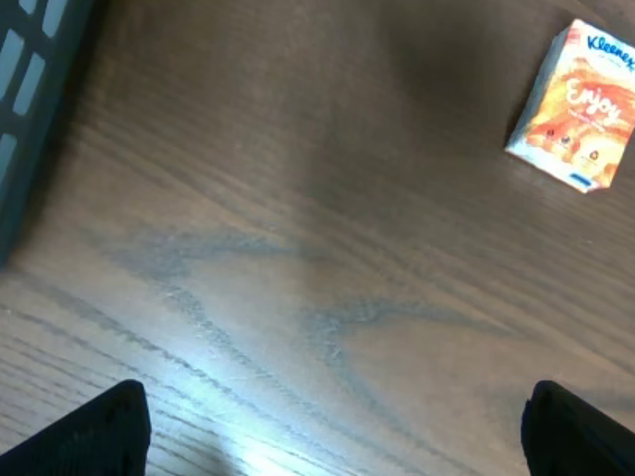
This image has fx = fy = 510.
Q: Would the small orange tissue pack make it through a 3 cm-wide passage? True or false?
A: false
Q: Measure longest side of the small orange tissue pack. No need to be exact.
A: about 7 cm
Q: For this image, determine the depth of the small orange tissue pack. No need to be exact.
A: about 25 cm
